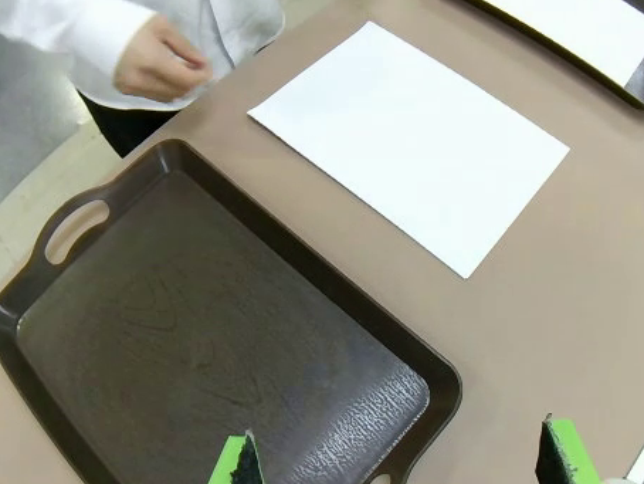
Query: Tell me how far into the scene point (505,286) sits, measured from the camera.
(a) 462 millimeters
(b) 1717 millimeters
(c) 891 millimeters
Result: a
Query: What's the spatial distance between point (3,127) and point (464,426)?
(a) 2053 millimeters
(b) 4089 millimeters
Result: a
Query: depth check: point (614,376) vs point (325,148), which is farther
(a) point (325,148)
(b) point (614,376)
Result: a
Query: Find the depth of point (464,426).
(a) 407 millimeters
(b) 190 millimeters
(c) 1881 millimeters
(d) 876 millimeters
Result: a
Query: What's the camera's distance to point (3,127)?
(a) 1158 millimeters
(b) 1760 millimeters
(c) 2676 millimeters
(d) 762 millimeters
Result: b
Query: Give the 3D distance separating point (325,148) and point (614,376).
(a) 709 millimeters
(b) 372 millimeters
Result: b
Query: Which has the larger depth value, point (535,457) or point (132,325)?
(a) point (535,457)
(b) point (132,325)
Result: b
